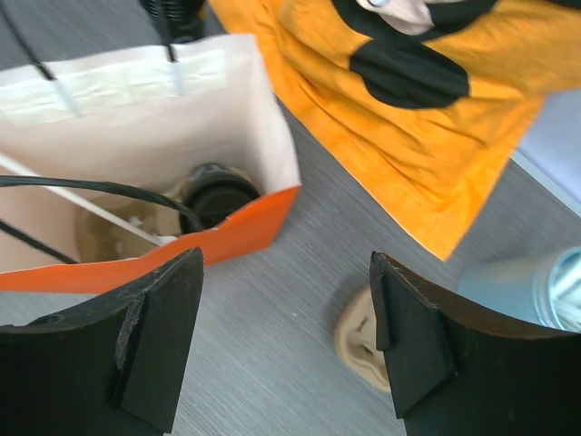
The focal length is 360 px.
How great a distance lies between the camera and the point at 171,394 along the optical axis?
0.111 m

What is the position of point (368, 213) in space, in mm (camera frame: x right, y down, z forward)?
(109, -5, 507)

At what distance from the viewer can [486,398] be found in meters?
0.063

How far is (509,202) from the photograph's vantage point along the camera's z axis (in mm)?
544

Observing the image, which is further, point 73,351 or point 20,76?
point 20,76

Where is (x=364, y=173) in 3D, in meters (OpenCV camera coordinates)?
(0.106, -0.065, 0.518)

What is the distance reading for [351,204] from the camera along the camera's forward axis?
50.7 cm

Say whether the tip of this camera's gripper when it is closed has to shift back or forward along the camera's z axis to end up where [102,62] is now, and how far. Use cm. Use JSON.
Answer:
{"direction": "forward", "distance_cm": 7.6}

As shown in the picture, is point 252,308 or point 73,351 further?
point 252,308

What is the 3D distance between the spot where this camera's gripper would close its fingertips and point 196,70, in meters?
0.174

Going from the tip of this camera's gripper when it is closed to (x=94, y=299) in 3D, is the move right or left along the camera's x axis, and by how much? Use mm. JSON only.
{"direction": "left", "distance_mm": 48}

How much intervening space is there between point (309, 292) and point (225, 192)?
0.193 metres

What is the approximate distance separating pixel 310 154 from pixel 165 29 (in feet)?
0.822

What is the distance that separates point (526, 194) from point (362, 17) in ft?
1.256

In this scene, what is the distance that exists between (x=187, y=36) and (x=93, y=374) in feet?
1.642

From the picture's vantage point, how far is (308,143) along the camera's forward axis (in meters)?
0.521

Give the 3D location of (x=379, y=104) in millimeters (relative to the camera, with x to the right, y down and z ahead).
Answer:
(110, -142, 446)

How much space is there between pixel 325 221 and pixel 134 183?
248 millimetres

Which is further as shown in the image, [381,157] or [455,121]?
[381,157]

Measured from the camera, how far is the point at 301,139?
521 millimetres

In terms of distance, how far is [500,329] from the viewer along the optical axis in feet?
0.223

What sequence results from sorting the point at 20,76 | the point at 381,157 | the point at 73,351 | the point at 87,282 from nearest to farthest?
the point at 73,351
the point at 20,76
the point at 87,282
the point at 381,157

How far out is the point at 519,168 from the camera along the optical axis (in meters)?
0.563

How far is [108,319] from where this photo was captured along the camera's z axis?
75 millimetres

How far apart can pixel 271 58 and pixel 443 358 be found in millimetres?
537

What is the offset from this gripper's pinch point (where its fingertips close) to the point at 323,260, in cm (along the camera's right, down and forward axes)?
(4.6, 4.0, 33.3)

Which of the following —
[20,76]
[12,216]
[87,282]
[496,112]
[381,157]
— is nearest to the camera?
[20,76]
